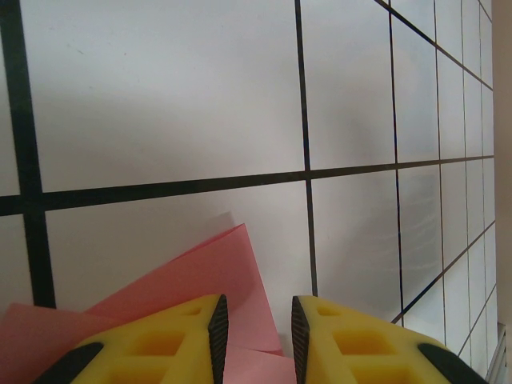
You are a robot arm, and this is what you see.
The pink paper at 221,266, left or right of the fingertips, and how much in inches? 0.5 in to the left.
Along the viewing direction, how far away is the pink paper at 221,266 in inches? Approximately 4.0 in.
